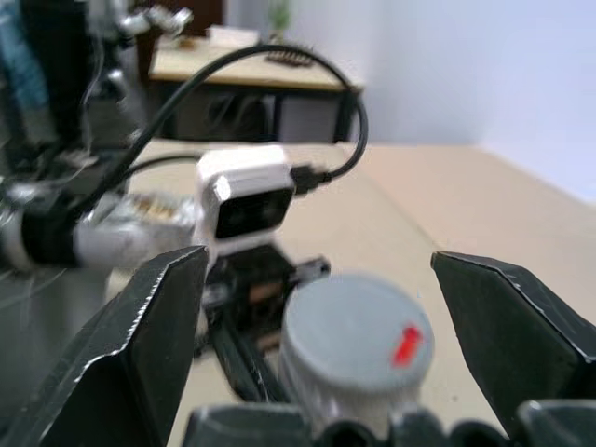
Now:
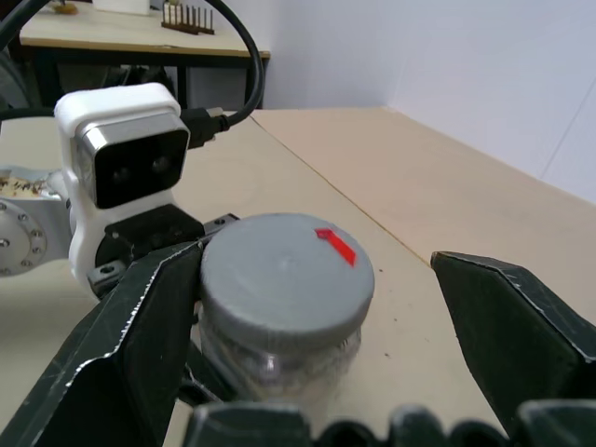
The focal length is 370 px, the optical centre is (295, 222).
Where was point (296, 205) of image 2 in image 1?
[379, 242]
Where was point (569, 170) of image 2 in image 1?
out of view
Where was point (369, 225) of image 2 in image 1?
hidden
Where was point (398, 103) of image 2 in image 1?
[492, 143]
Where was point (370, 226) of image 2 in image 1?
hidden
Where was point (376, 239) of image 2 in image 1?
hidden
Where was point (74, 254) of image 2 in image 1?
hidden
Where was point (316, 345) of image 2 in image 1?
moved
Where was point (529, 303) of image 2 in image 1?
on the gripper
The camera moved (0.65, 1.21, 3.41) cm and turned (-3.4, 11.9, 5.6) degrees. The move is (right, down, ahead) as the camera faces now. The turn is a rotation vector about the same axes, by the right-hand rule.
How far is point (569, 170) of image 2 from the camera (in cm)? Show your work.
Same point in image 1: out of view, so can't triangulate
Depth by eye: about 60.3 cm
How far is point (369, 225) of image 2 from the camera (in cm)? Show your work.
Same point in image 1: hidden, so can't triangulate
Depth by eye: about 42.0 cm
